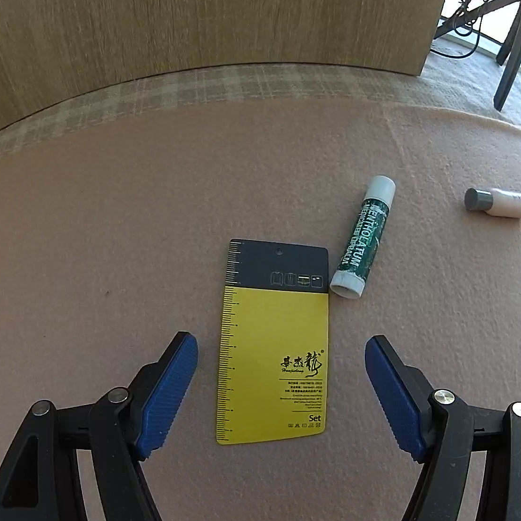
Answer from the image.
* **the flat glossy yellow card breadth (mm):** 51
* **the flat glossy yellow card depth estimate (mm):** 128
